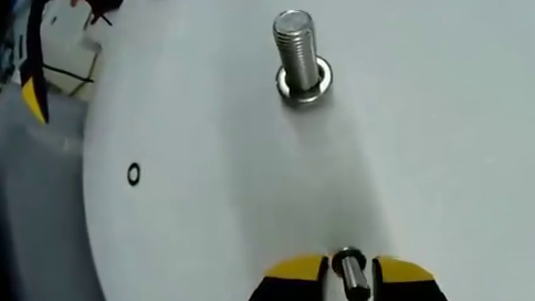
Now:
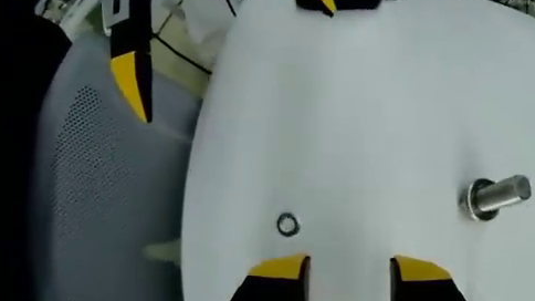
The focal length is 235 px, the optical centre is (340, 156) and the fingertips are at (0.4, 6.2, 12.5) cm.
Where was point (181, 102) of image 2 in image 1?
[71, 108]
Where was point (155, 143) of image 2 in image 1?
[57, 151]
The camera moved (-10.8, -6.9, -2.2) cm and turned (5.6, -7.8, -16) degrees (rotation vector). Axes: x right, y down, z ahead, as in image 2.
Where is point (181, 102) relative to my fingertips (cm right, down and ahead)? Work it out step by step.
In image 1: (71, 108)
Lens distortion: too large to triangulate
Depth ~ 20.2 cm
Right of the camera ~ -16.8 cm
Down from the camera ~ -5.7 cm
Offset = (right, down, depth) - fingertips = (-16.8, -5.7, 20.2) - (0.4, 6.2, 12.5) = (-17.2, -11.9, 7.7) cm
Between the fingers? no
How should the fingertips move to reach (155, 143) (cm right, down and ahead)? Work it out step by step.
In image 1: (57, 151)
Lens distortion: too large to triangulate
Depth ~ 17.4 cm
Right of the camera ~ -17.8 cm
Down from the camera ~ -1.3 cm
Offset = (right, down, depth) - fingertips = (-17.8, -1.3, 17.4) - (0.4, 6.2, 12.5) = (-18.2, -7.5, 4.9) cm
Between the fingers? no
